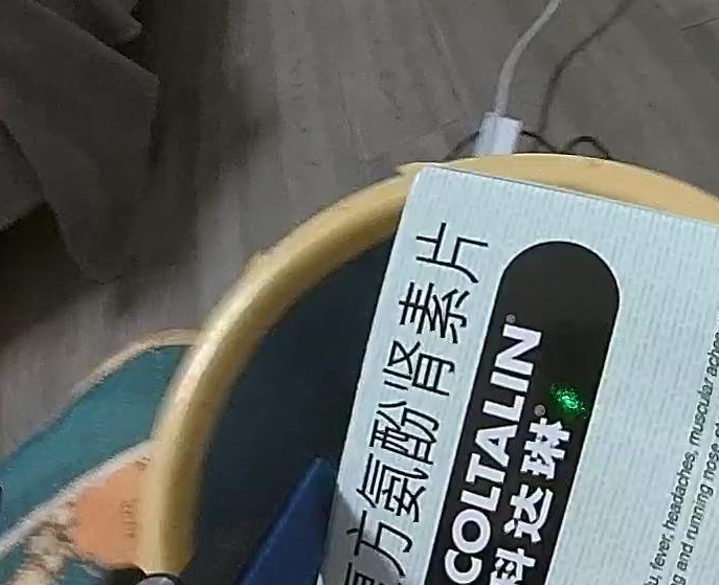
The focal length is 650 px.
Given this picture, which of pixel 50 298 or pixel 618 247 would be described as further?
pixel 50 298

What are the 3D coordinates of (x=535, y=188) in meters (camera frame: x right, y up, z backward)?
(0.029, 0.017, -0.103)

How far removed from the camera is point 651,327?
3.56 inches

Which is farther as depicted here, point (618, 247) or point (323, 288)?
point (323, 288)

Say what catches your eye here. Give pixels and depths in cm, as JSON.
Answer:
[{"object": "medicine box", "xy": [553, 507], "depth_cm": 9.3}]

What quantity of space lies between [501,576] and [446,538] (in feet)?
0.04

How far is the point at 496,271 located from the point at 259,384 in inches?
6.86

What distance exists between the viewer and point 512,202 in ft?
0.34

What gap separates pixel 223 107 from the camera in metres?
0.81

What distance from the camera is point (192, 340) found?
0.33 metres

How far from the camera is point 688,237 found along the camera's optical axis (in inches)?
3.54

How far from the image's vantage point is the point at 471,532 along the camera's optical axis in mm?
99

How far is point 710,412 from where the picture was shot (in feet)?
0.28

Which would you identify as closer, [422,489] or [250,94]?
[422,489]

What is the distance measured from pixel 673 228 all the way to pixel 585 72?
1.822 feet

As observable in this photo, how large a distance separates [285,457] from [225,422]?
0.129 ft

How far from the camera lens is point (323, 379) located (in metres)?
0.28

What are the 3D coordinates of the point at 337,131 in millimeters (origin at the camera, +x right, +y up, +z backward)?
(-28, 174, -689)
